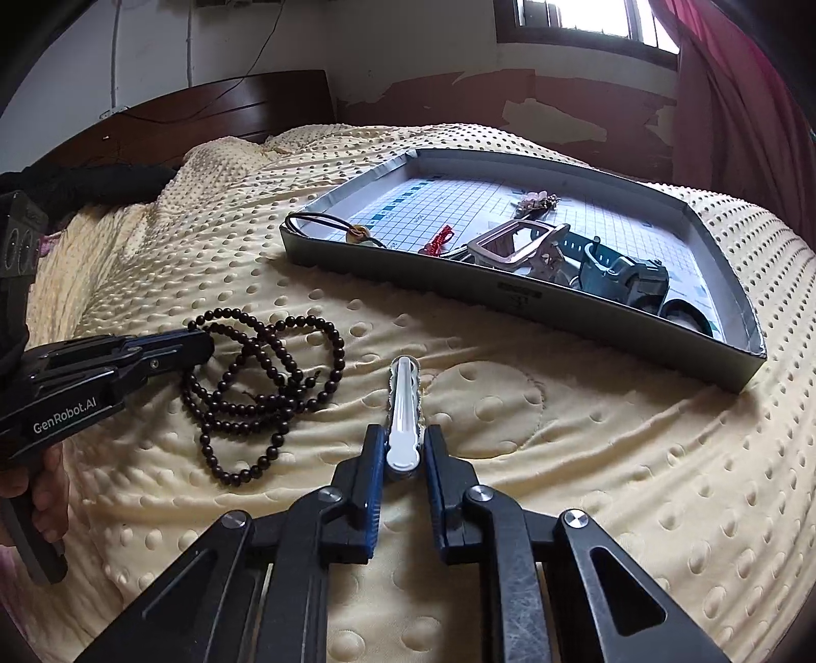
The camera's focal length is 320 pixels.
Operator: Which way do you tap the silver hair clip, right or left in this view, to open the gap between it and the flower hairpin?
Robot: Left
Operator: Name the side of the flower hairpin where the silver hair clip isn't, right or left.
Robot: Right
Operator: A laser rangefinder at the camera fires one pulse that strikes both the flower hairpin and the silver hair clip. Does the reflection off the flower hairpin come back later?
Robot: Yes
Operator: Reading the picture as a north-up map, is the flower hairpin further north than the silver hair clip?
Robot: Yes
